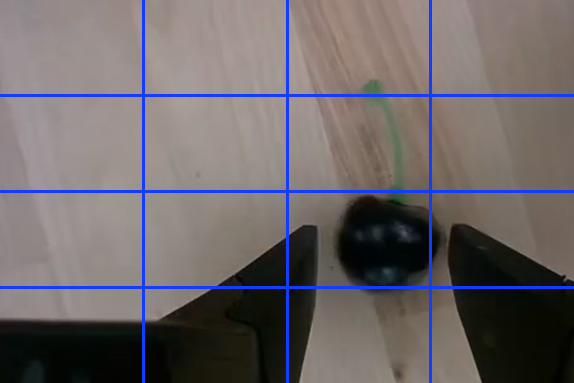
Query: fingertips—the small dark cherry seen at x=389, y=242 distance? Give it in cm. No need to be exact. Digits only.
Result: 1
